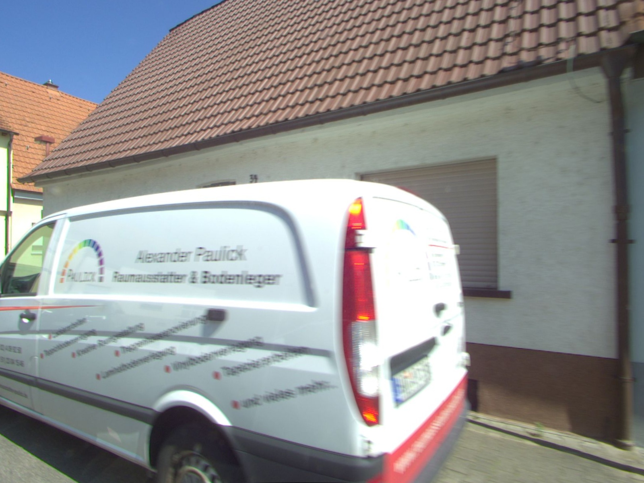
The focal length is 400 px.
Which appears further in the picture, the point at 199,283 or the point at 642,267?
the point at 642,267

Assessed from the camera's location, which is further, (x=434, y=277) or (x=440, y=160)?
(x=440, y=160)

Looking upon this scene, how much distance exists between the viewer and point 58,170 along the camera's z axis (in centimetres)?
810

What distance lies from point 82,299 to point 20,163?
19.1 m

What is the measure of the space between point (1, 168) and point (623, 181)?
20.1 meters

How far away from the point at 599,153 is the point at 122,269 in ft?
13.2

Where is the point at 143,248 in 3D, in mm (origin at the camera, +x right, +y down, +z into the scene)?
(-1073, 44, 2322)

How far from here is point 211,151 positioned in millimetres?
5822

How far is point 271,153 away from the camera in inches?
216

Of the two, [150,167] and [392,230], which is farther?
[150,167]

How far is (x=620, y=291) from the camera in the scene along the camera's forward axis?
3547mm

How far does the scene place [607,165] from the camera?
3650 mm

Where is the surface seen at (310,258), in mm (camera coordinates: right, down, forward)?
(-48, 69, 1629)

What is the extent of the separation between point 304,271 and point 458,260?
1.52 metres

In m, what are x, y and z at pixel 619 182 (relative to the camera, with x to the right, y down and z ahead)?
(2.53, -0.49, 3.54)

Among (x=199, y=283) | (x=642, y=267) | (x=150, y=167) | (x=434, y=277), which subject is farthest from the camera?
(x=150, y=167)

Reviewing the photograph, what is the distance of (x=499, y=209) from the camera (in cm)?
418

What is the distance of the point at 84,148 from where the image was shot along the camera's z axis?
846 centimetres

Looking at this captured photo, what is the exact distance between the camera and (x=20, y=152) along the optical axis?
17.2 metres

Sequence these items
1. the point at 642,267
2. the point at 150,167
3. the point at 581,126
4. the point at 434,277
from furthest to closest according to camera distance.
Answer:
1. the point at 150,167
2. the point at 581,126
3. the point at 642,267
4. the point at 434,277

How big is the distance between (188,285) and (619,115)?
12.2ft

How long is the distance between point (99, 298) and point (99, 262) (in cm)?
24

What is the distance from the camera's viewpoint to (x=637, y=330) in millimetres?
3426
